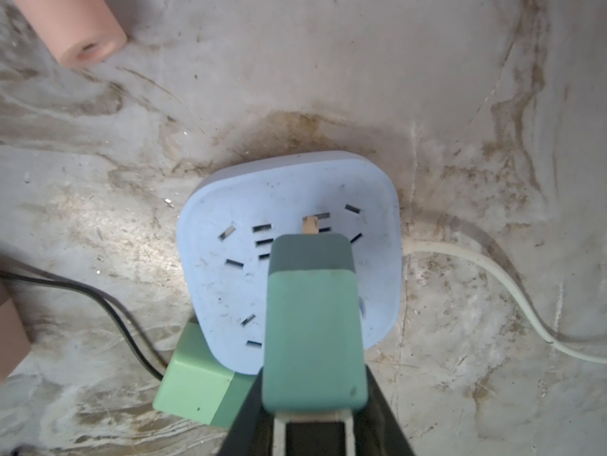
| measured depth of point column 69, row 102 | 12.0cm |
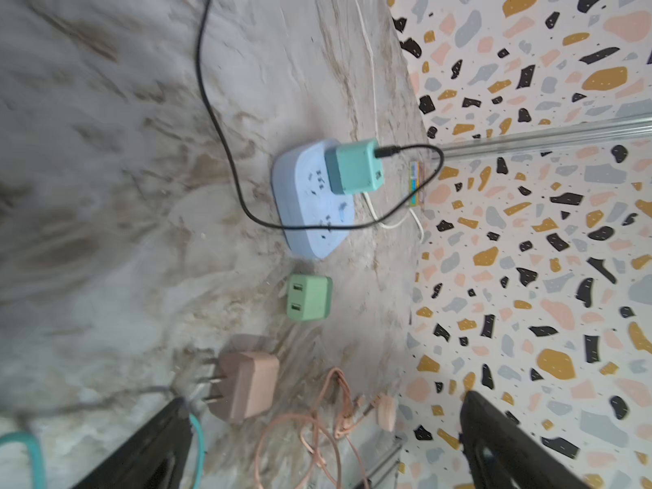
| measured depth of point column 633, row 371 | 53.5cm |
